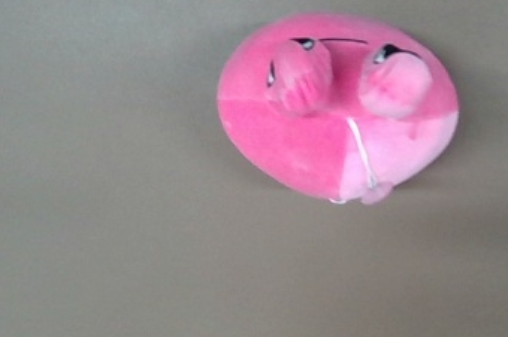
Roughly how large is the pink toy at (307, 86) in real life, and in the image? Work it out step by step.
Actual span ≈ 17.1 cm
Opposite edges: (240, 44), (429, 162)
Span in the image = sqrt((429 - 240)^2 + (162 - 44)^2) = 223 px
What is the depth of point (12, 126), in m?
0.560
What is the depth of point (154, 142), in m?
0.558
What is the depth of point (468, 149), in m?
0.546
